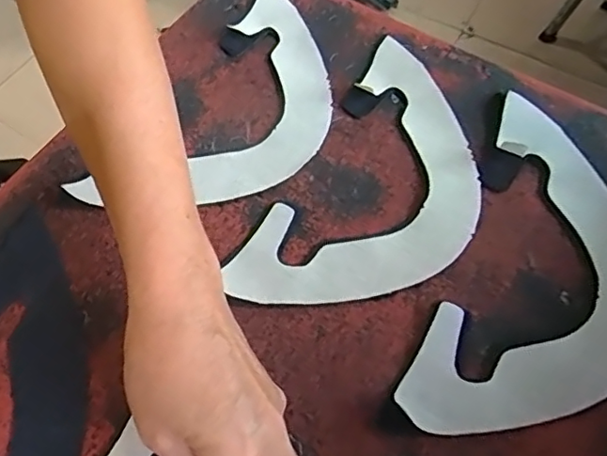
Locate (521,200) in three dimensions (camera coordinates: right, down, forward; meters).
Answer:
(0.144, -0.021, 0.408)

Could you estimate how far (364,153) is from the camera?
407mm

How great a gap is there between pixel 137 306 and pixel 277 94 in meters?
0.230

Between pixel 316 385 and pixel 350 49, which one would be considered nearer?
pixel 316 385

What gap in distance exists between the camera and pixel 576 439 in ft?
1.104

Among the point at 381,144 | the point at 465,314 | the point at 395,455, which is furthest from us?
the point at 381,144

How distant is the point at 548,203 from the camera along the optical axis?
1.342 ft

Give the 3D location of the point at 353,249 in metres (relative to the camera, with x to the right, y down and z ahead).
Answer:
(0.030, 0.012, 0.368)

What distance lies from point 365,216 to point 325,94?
10.5cm

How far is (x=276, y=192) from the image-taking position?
1.248 feet

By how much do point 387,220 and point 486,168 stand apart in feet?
0.277

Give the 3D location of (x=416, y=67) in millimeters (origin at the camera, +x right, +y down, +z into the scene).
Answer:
(85, -126, 440)

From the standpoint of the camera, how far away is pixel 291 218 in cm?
37.2

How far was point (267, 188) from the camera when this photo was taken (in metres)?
0.381

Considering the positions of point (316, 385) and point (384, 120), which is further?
point (384, 120)

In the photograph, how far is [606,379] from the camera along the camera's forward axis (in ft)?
1.148

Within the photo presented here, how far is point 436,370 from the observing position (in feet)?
1.101

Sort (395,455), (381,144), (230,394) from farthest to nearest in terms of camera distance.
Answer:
(381,144) → (395,455) → (230,394)

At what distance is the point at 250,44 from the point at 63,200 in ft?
0.646

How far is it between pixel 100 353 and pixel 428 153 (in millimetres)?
260

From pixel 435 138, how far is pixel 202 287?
233mm

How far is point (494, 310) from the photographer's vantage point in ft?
1.198
